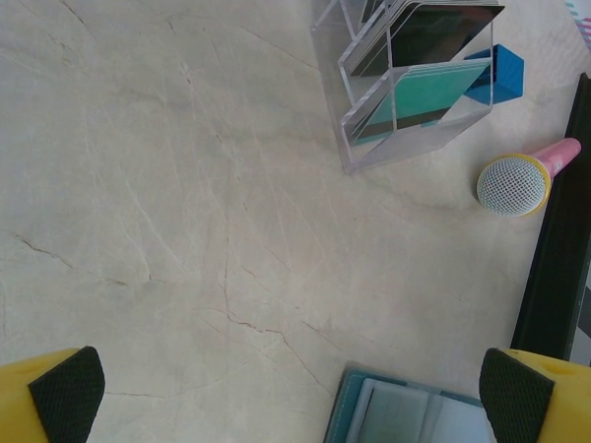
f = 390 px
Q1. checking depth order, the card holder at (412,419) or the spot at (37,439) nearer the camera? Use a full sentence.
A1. The card holder at (412,419) and the spot at (37,439) differ in depth, and the closer of them is the spot at (37,439).

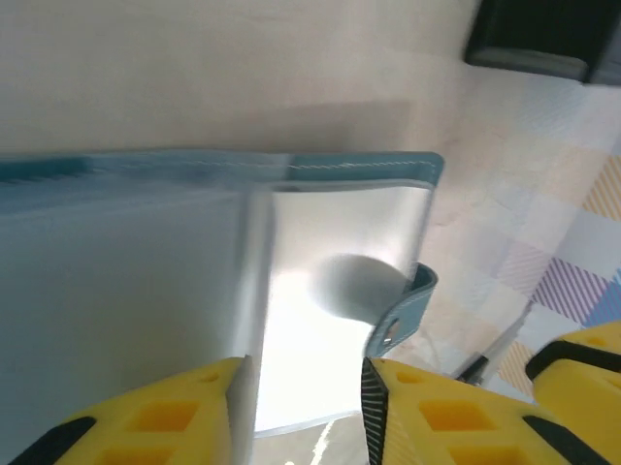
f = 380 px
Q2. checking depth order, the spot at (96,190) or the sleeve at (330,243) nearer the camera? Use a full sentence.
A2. The spot at (96,190) and the sleeve at (330,243) differ in depth, and the closer of them is the spot at (96,190).

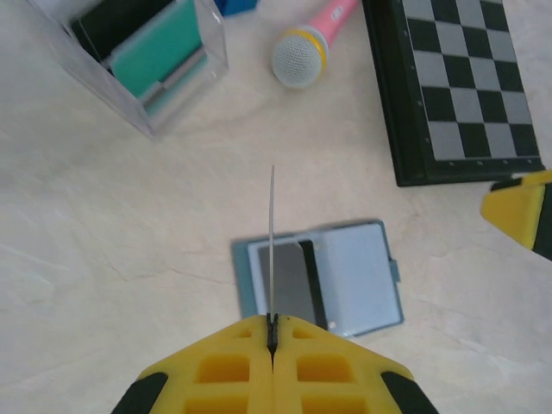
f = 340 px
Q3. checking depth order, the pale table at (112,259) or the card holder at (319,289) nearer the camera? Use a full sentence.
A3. The pale table at (112,259) and the card holder at (319,289) differ in depth, and the closer of them is the pale table.

